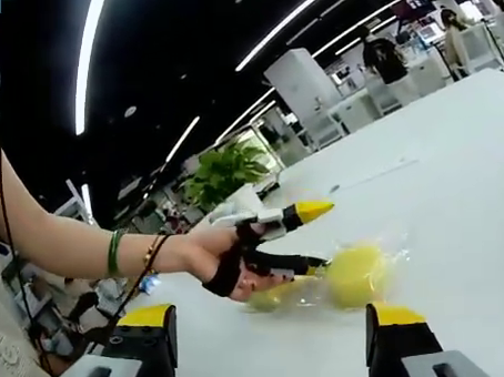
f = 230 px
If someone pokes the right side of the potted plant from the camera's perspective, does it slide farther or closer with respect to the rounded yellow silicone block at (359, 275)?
farther
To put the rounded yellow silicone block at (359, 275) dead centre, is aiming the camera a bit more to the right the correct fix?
yes
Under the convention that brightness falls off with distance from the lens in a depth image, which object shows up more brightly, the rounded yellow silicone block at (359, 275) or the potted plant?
the rounded yellow silicone block
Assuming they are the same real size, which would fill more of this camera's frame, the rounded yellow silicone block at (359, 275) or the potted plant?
the rounded yellow silicone block
